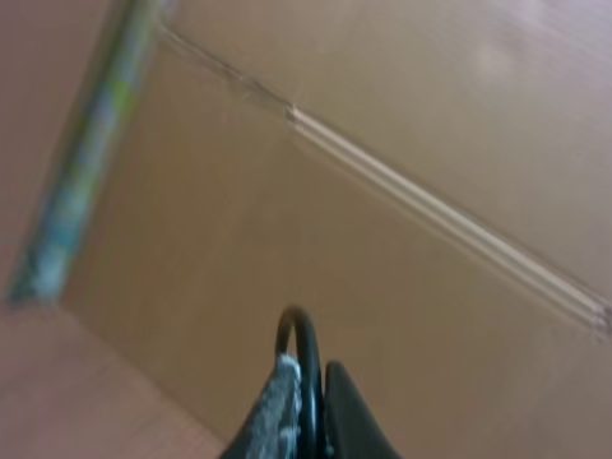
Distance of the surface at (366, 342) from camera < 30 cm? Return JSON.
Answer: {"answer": false}
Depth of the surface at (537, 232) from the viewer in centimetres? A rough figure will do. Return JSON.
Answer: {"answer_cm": 39}
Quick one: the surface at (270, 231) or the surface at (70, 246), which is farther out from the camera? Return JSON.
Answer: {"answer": "surface at (70, 246)"}
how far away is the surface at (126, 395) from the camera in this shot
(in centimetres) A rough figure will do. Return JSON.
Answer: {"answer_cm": 55}
